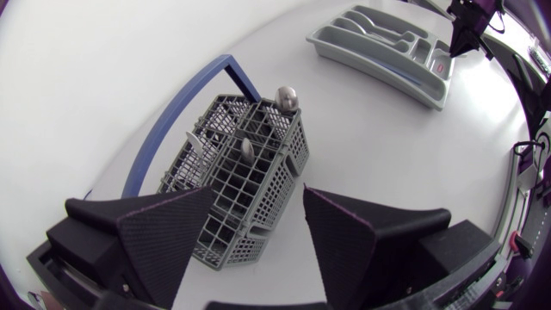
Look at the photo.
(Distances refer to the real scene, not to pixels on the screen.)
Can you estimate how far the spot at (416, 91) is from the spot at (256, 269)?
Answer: 16.8in
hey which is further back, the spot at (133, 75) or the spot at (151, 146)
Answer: The spot at (133, 75)
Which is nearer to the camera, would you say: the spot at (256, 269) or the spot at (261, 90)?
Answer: The spot at (256, 269)
